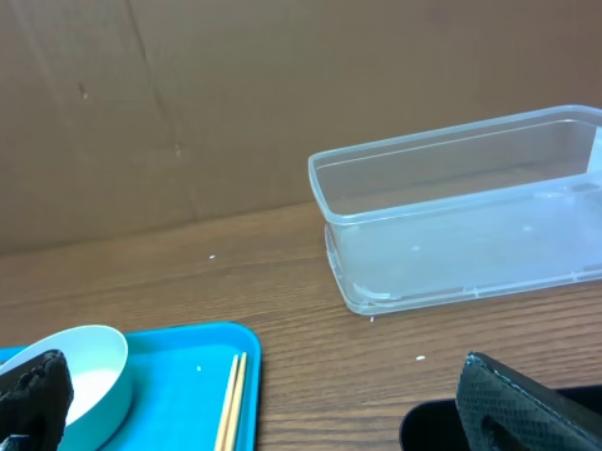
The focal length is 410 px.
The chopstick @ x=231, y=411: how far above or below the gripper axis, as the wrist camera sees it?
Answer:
18.1 cm down
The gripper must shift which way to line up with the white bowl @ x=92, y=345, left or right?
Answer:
Left
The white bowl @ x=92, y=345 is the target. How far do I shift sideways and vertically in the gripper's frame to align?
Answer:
15.4 cm left / 17.9 cm down
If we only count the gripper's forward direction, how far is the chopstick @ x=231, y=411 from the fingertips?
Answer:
14.4 cm
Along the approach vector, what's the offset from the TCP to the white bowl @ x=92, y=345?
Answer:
21.2 cm
